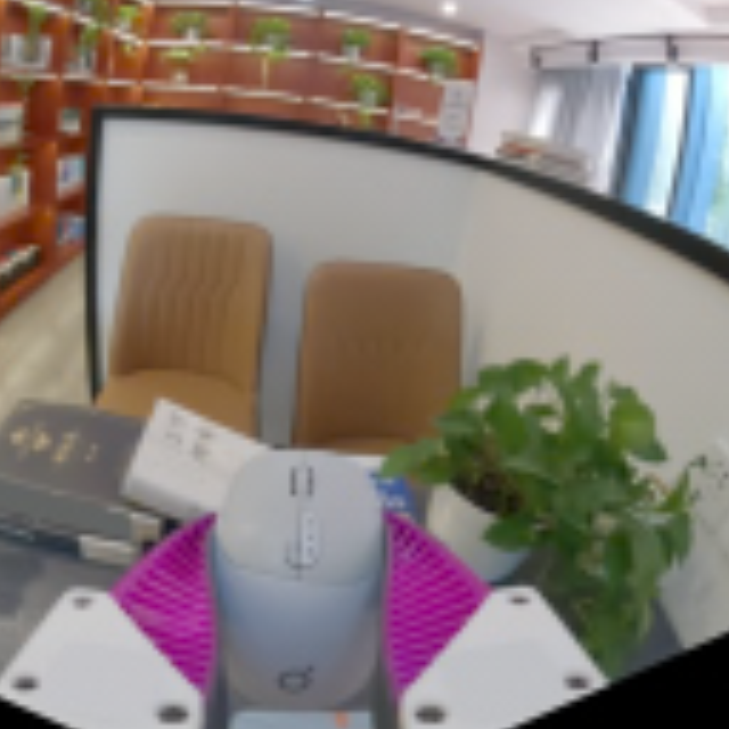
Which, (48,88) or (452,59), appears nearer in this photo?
(48,88)

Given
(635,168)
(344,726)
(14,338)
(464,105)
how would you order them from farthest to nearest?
(635,168), (14,338), (464,105), (344,726)

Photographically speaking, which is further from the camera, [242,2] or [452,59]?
[452,59]

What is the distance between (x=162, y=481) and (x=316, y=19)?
4.526 meters

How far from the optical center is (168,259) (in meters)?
1.235

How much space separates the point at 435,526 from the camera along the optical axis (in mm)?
559

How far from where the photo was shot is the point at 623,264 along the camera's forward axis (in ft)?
2.453

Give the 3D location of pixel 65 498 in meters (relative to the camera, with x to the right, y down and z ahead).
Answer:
(-0.310, 0.150, 0.448)

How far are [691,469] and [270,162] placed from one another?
124.5cm

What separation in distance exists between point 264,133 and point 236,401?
2.429 feet

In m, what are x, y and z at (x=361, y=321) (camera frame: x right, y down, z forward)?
(-0.005, -0.095, 1.117)

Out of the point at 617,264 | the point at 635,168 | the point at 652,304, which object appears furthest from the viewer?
the point at 635,168

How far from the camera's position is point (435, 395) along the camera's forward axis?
1.231 metres

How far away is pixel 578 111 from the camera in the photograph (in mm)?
3476

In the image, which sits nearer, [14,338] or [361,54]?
[14,338]

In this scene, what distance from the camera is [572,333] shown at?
2.945ft

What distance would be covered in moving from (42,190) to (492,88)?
388.1cm

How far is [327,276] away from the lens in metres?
1.071

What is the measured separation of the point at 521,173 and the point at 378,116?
356.0cm

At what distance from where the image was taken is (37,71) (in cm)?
196.9

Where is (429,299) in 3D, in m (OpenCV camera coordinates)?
(0.159, -0.154, 1.178)

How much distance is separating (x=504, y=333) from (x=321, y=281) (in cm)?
45.9

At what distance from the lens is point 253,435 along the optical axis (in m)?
1.215
